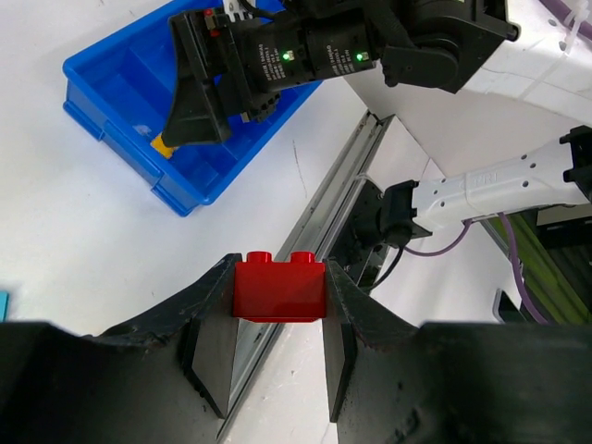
Question: What's the range from the camera to the spot at 170,217?
A) 18.2 inches
B) 34.1 inches
Answer: A

Question: What's the range from the camera to the red brick near 279,286?
A) 10.8 inches
B) 1.1 inches
C) 5.0 inches
D) 2.3 inches
Answer: C

Question: What's the range from the camera to the spot at 471,185?
A) 30.3 inches
B) 18.0 inches
Answer: B

Question: What's the range from the camera to the spot at 332,293?
A) 2.1 inches
B) 1.0 inches
C) 0.5 inches
D) 4.2 inches
Answer: D

Question: What's the range from the camera to the spot at 291,167?
A) 2.9 inches
B) 23.5 inches
C) 5.8 inches
D) 11.6 inches
Answer: B

Question: What's the range from the camera to the spot at 466,199?
A) 65.1 inches
B) 18.0 inches
C) 34.2 inches
D) 123.7 inches
Answer: B

Question: Tell me the distance from the viewpoint to the spot at 289,388.
A) 13.6 inches
B) 19.9 inches
C) 9.3 inches
Answer: B

